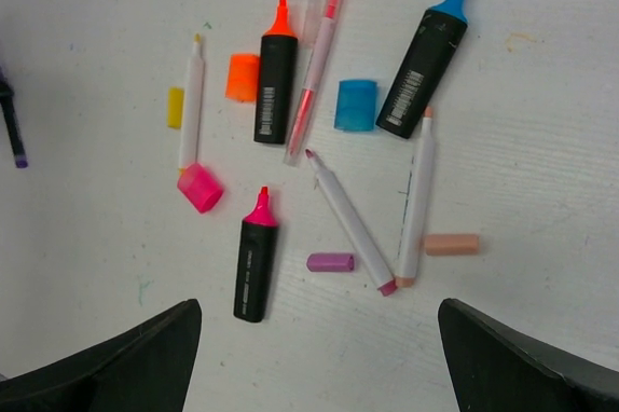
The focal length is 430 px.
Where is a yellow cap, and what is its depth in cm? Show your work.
Location: (175, 109)
Edges: (173, 127), (176, 87)
Span in pixels = sqrt((176 - 173)^2 + (127 - 87)^2) = 40 px
Physical span: about 3.2 cm
Depth = focal length * physical span / span in pixels = 430 * 3.2 / 40 = 34.4 cm
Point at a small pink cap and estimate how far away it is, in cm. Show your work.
Location: (198, 184)
Edges: (185, 170), (215, 203)
Span in pixels = sqrt((215 - 185)^2 + (203 - 170)^2) = 45 px
Physical span: about 3.4 cm
Depth = focal length * physical span / span in pixels = 430 * 3.4 / 45 = 32.5 cm
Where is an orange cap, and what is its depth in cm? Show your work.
Location: (244, 67)
Edges: (240, 102), (244, 54)
Span in pixels = sqrt((244 - 240)^2 + (102 - 54)^2) = 48 px
Physical span: about 3.3 cm
Depth = focal length * physical span / span in pixels = 430 * 3.3 / 48 = 29.6 cm
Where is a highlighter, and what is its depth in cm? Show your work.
Location: (442, 26)
Edges: (411, 44), (449, 62)
Span in pixels = sqrt((449 - 411)^2 + (62 - 44)^2) = 42 px
Physical span: about 2.5 cm
Depth = focal length * physical span / span in pixels = 430 * 2.5 / 42 = 25.6 cm
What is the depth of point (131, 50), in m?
0.363
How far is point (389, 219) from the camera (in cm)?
27.7
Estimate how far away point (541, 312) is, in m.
0.242
